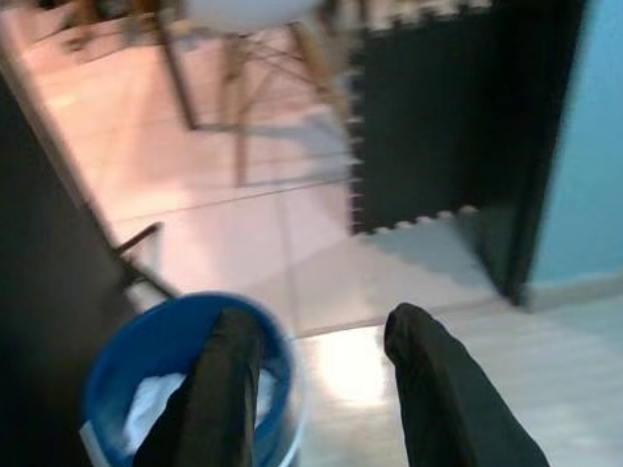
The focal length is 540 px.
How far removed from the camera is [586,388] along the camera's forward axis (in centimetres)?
93.2

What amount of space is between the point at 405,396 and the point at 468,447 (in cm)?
2.1

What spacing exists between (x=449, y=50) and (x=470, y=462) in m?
0.912

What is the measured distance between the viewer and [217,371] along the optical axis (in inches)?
3.21

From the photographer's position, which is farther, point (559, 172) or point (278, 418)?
point (559, 172)

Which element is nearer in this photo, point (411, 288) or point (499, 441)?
point (499, 441)

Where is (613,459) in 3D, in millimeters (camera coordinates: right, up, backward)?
(471, -355, -840)

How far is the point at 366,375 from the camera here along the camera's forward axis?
101.5cm

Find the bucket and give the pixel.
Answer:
(170, 342)

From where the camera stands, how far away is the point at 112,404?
2.520 feet

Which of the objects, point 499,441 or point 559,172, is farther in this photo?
point 559,172

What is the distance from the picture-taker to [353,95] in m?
0.930

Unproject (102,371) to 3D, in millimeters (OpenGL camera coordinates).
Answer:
(-304, -202, -756)

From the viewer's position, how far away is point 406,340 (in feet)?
0.308

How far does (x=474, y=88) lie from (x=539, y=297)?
0.422m

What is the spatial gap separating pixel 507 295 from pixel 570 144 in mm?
370

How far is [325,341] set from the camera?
1.084 meters

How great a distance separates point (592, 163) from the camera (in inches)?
32.88
